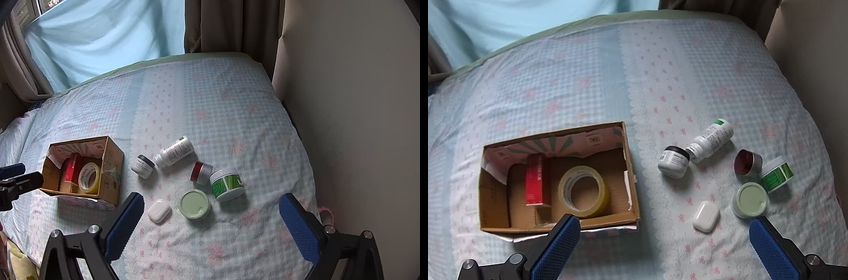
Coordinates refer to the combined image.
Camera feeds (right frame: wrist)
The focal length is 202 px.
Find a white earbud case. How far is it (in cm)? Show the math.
Location: (705, 216)
Edges: (699, 230), (713, 202)
Apparent span = sqrt((713 - 699)^2 + (230 - 202)^2) = 31 px
Physical span: about 6.1 cm
Depth = focal length * physical span / apparent span = 202 * 6.1 / 31 = 39.7 cm
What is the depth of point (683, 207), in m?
0.390
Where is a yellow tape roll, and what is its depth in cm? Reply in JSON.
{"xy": [582, 191], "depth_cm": 38.0}
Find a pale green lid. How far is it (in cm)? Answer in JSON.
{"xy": [750, 199], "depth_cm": 36.5}
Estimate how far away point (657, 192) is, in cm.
39.7
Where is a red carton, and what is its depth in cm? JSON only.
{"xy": [536, 176], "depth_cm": 33.9}
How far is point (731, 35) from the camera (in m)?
0.583
